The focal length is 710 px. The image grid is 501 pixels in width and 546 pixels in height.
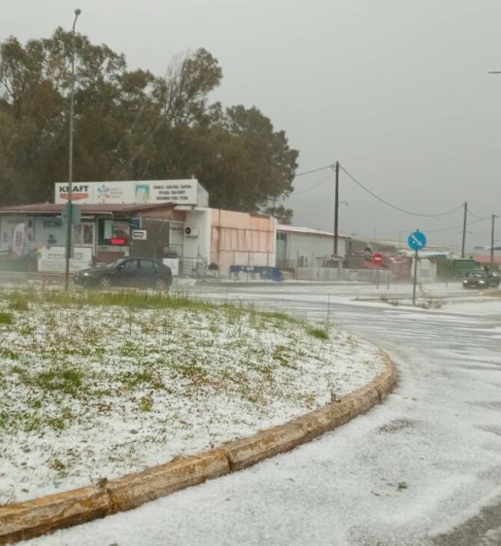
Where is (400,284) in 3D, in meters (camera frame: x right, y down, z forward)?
(11.07, 0.86, 52.56)

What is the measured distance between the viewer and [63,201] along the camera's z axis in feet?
165

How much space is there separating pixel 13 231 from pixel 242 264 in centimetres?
1501

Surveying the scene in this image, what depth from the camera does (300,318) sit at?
15016mm

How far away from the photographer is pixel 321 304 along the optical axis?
24.7 m

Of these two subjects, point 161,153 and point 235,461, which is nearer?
point 235,461

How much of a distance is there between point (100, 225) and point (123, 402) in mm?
37480

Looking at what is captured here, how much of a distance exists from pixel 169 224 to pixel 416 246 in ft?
65.0

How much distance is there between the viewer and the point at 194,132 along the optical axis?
62844 mm

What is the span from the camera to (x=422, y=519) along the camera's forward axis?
4449mm

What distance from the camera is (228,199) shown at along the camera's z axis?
214 feet

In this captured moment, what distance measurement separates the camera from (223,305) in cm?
1534

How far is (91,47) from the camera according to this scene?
191 feet

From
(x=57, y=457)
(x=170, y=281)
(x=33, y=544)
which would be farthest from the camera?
(x=170, y=281)

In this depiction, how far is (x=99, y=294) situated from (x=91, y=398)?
10.0 meters

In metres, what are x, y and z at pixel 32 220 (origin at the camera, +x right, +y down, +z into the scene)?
(-13.72, -3.32, 44.81)

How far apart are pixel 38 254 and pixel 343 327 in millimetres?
23222

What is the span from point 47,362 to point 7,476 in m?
2.80

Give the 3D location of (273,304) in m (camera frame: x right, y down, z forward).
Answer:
(0.71, 0.99, 22.20)

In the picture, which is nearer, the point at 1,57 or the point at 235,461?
the point at 235,461

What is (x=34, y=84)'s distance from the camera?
56.5 meters

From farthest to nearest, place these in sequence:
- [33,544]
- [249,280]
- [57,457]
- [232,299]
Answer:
[249,280]
[232,299]
[57,457]
[33,544]

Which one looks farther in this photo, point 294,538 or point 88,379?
point 88,379
